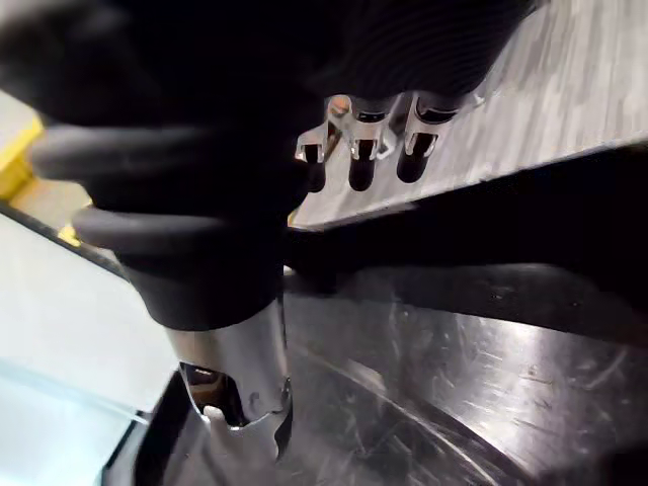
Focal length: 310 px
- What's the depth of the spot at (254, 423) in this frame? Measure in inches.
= 3.2
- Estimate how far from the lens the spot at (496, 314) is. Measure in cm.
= 14.7
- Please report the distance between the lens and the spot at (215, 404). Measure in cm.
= 7.6
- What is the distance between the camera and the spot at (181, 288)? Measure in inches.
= 2.2
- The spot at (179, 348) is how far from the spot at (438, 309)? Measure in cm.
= 13.3
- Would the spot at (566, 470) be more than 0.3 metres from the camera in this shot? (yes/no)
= no
